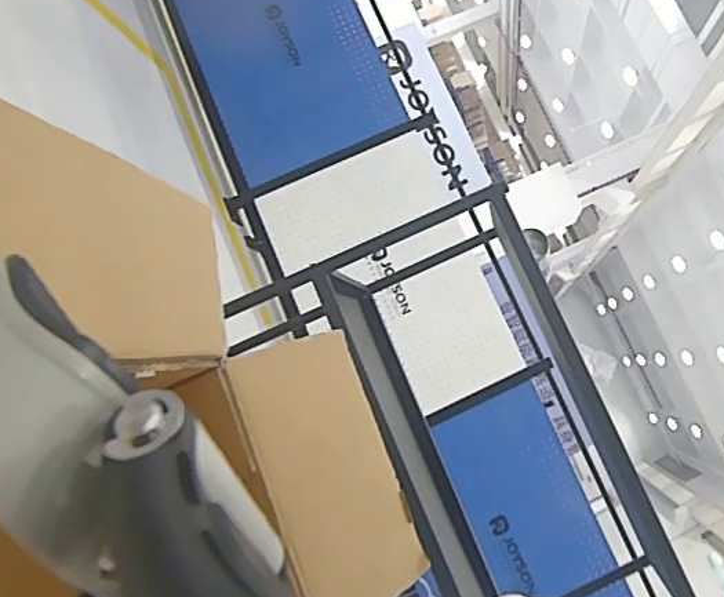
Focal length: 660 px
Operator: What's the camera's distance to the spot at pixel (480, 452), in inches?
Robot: Approximately 124.1 in.
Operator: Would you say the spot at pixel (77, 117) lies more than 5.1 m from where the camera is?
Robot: No.
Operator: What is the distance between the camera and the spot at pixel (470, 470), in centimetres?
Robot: Approximately 315.4 cm.
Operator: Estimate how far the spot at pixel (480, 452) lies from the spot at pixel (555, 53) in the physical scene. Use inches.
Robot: Approximately 182.3 in.
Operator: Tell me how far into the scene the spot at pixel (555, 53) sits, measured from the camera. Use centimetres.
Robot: Approximately 623.4 cm.
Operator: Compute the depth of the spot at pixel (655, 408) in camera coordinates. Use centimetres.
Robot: Approximately 700.8 cm.
